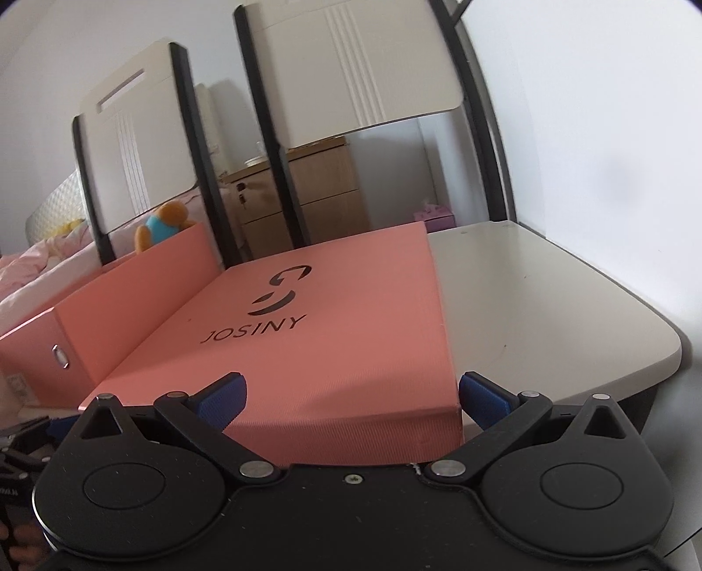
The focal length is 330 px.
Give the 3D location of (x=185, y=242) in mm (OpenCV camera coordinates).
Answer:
(-249, -76, 428)

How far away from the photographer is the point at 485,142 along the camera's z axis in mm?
416

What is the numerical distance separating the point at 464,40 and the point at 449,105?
0.388 ft

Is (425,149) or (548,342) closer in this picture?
(548,342)

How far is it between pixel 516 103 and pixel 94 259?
2.671 feet

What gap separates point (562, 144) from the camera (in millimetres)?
248

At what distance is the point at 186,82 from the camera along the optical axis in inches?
16.80

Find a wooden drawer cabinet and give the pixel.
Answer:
[306,197]

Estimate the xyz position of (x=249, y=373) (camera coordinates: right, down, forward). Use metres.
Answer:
(-0.063, 0.046, 0.183)

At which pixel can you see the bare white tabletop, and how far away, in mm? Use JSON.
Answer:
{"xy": [535, 302], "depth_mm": 231}

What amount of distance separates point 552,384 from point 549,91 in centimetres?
27.1

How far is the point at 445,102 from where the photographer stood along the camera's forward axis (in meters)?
0.407

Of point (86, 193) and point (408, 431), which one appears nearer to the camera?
point (408, 431)

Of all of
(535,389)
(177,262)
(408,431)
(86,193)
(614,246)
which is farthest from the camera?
(86,193)

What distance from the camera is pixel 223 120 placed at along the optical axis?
3.960 feet

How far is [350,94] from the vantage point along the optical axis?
1.371 feet

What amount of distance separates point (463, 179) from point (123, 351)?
2.613 ft

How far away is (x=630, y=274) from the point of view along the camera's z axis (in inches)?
7.68

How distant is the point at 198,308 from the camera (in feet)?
1.102
